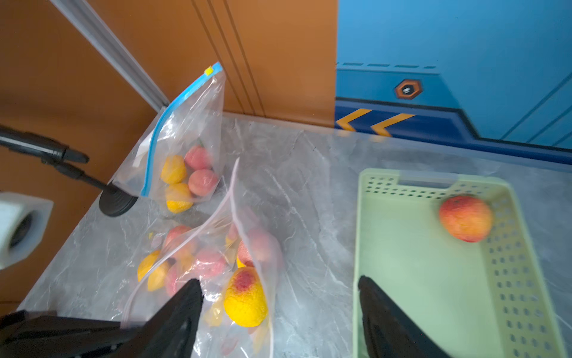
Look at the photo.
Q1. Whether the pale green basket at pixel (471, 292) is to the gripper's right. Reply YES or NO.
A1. YES

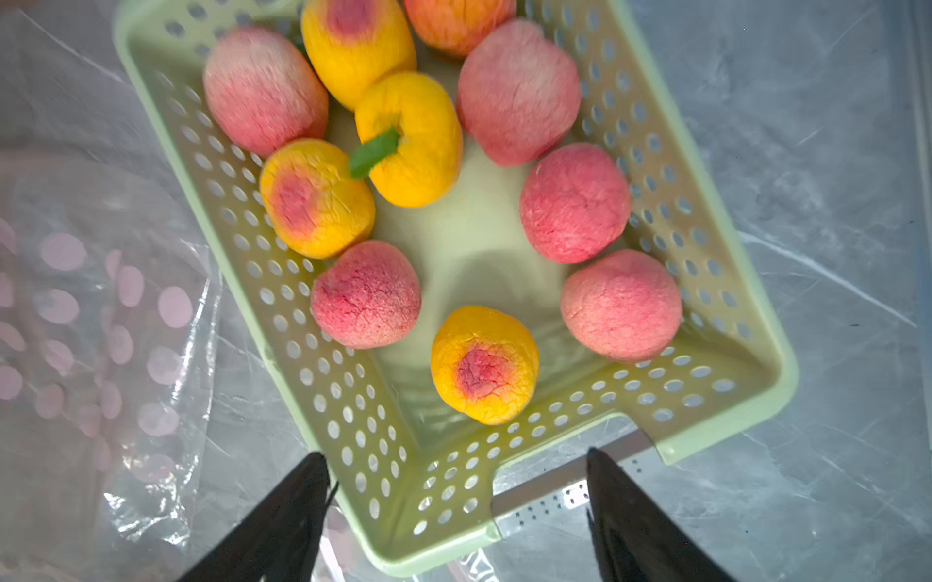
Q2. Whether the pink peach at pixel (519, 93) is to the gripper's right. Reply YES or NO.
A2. YES

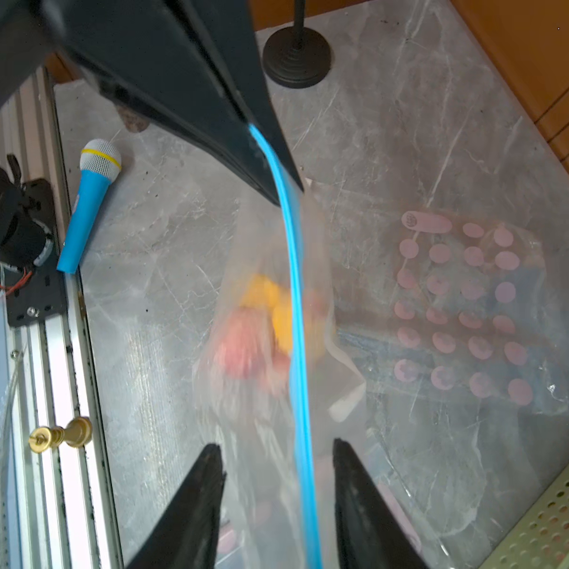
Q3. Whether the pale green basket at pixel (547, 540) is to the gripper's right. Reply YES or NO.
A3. YES

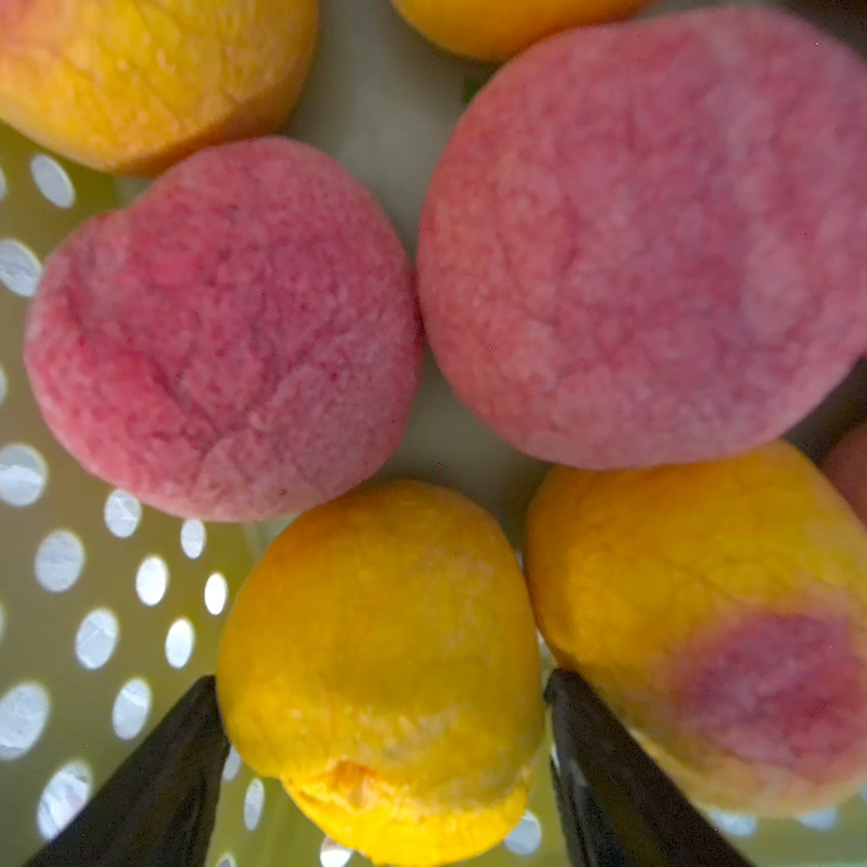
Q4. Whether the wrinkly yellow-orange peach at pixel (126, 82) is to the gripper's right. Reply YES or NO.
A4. NO

